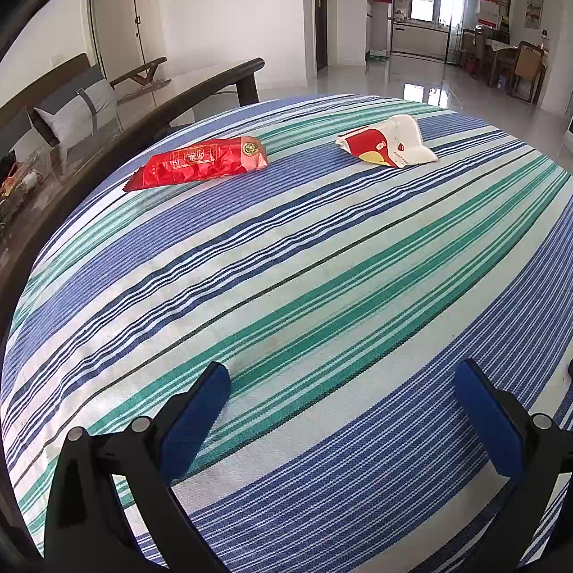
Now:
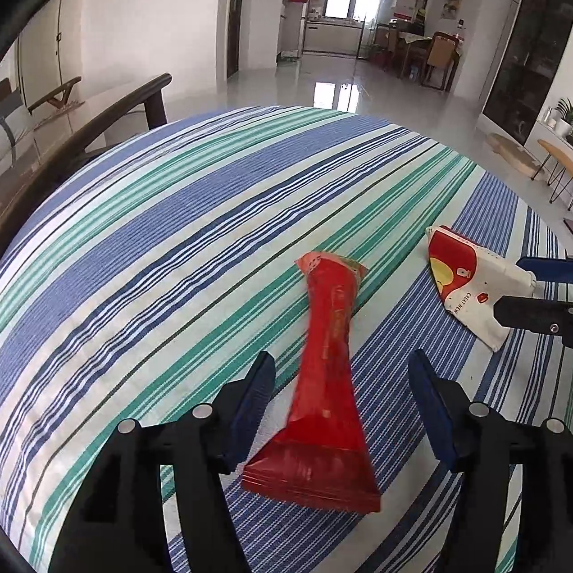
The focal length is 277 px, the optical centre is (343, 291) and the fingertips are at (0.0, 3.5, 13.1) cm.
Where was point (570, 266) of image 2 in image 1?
out of view
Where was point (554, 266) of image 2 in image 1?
out of view
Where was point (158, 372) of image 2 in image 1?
[245, 323]
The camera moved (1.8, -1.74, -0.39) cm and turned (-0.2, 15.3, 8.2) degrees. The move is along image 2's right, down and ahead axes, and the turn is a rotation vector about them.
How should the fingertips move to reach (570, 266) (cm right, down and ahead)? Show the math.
In image 1: out of view, so can't triangulate
Depth ≈ 15.6 cm
Right of the camera ≈ 17.1 cm
Down from the camera ≈ -1.9 cm
From the fingertips = (right, down, depth) − fingertips = (17.1, -1.9, 15.6) − (0.0, 3.5, 13.1) = (17.1, -5.4, 2.5) cm
Is that point where the fingertips would close? no
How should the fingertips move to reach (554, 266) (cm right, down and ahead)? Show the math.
In image 1: out of view, so can't triangulate
Depth ≈ 16.5 cm
Right of the camera ≈ 16.0 cm
Down from the camera ≈ -1.8 cm
From the fingertips = (right, down, depth) − fingertips = (16.0, -1.8, 16.5) − (0.0, 3.5, 13.1) = (16.0, -5.3, 3.4) cm
Is that point where the fingertips would close? no
